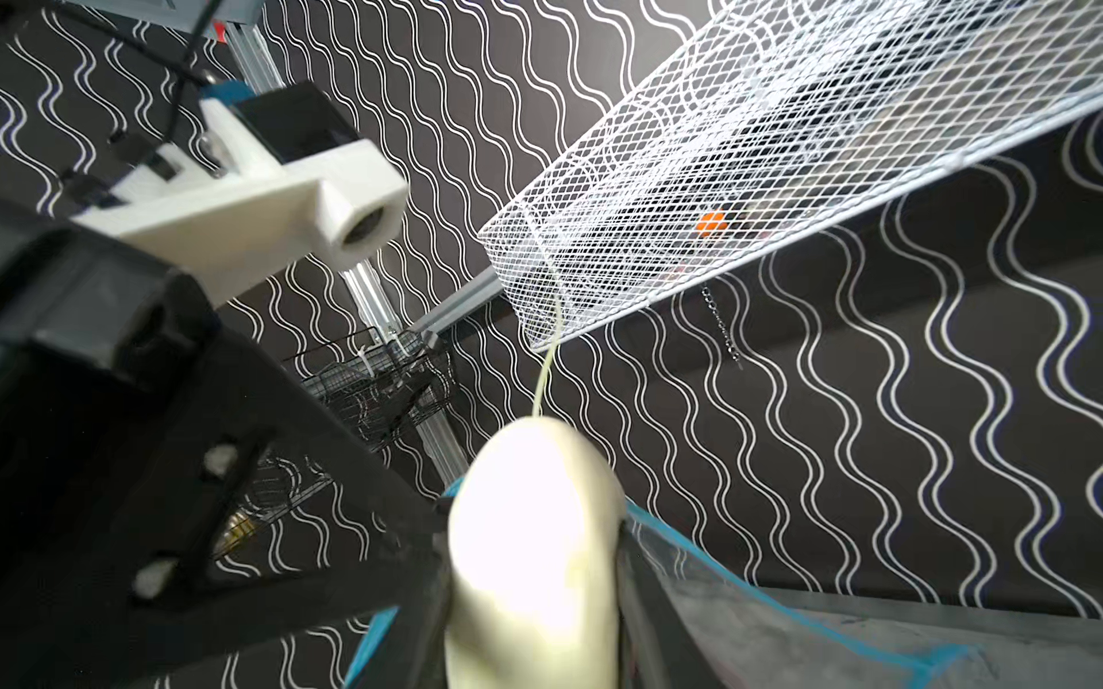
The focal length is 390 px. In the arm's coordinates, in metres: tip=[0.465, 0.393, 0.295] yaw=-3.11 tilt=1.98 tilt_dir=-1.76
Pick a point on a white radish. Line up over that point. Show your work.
White radish: pixel (532, 537)
Spot straight below the gripper: (527, 553)
Offset right in the image ≈ 0.006 m
Offset up in the image ≈ -0.017 m (as if seen from straight overhead; perspective puts the point's pixel above the landing spot)
Image right, in the arm's axes = (cos(yaw), sin(yaw)) = (cos(-3.11), sin(-3.11)) = (-1.000, -0.032)
Image up, in the arm's axes = (-sin(yaw), cos(yaw)) = (0.032, -1.000)
Move = offset right × image right + offset up × image up = 0.006 × (-1.000, -0.032) + (-0.017) × (0.032, -1.000) = (-0.007, 0.017) m
Target = tip + move = (0.465, 0.393) + (-0.007, 0.017) = (0.458, 0.410) m
Distance to move = √((-0.007)² + 0.017²) = 0.018 m
Lined up to begin with (within 0.02 m)? 0.018 < 0.02, so yes
